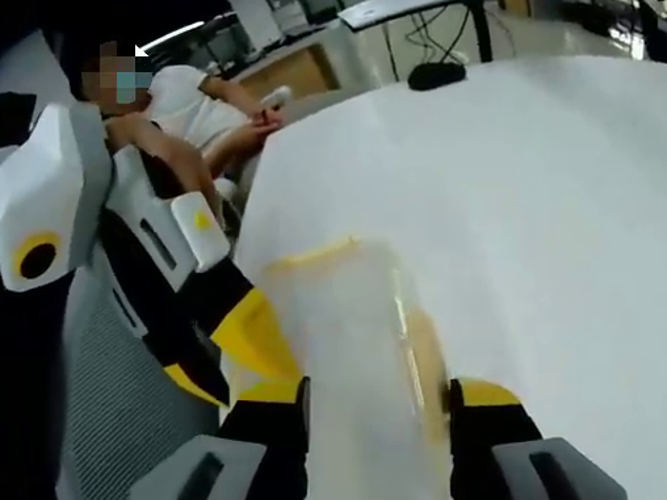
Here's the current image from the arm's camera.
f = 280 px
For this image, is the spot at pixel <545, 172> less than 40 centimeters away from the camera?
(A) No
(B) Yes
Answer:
(B) Yes
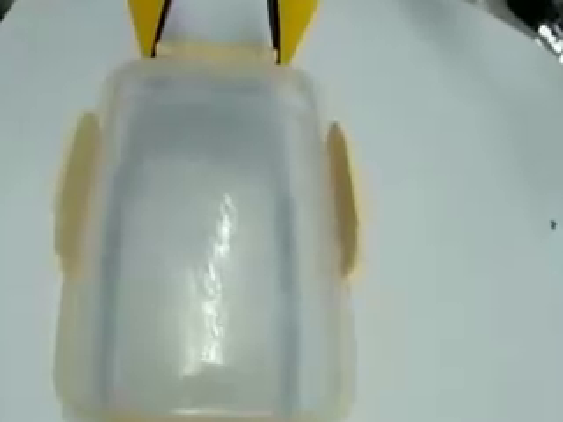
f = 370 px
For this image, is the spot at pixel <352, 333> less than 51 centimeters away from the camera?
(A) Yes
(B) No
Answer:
(A) Yes
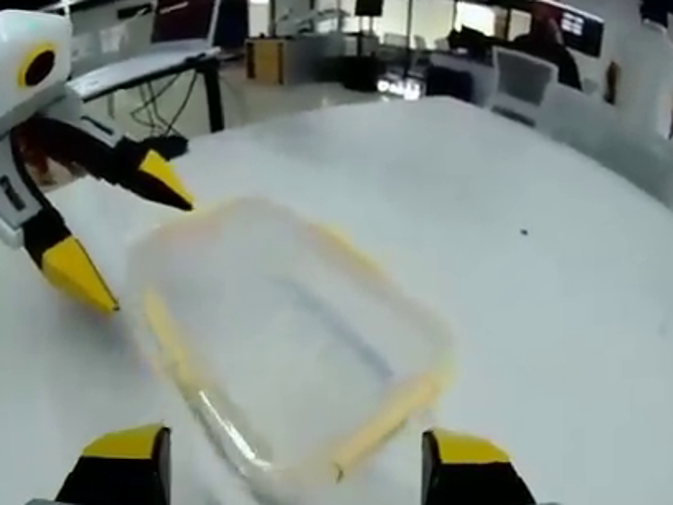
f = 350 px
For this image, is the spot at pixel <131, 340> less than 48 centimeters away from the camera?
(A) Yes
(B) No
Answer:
(A) Yes
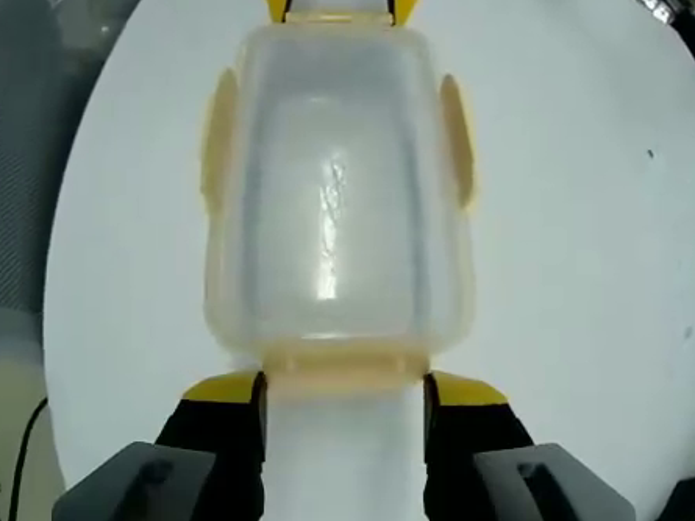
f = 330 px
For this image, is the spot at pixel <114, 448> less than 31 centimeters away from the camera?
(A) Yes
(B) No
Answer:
(A) Yes
